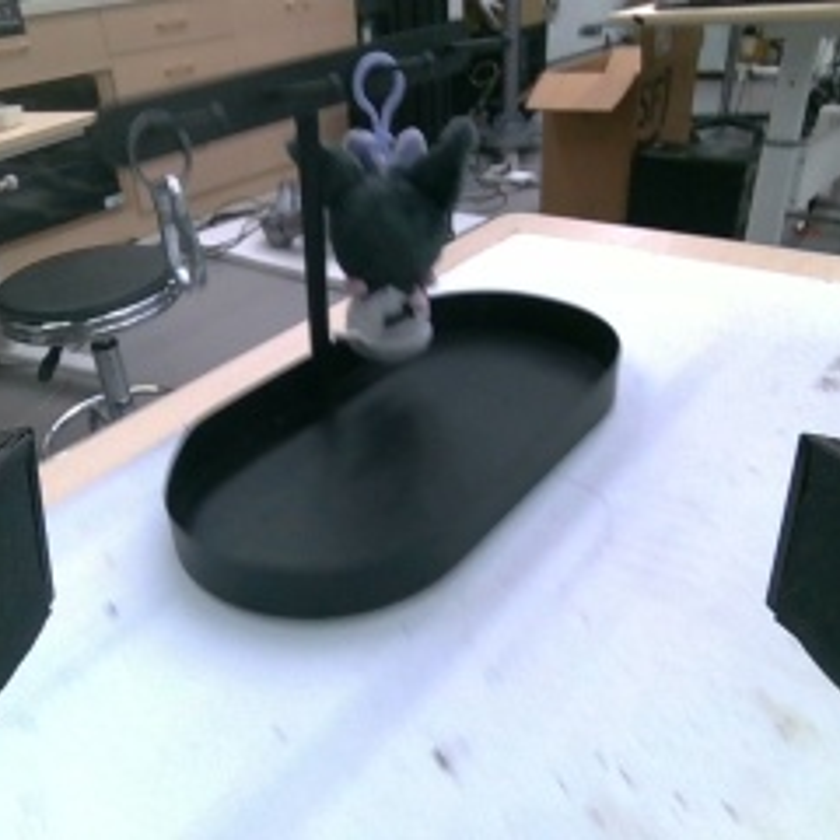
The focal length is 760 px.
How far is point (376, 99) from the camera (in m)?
0.373
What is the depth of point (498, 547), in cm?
33.9
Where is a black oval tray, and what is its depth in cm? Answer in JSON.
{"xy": [344, 481], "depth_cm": 39.2}
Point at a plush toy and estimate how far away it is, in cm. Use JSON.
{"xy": [390, 194], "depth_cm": 38.4}
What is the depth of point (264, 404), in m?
0.424
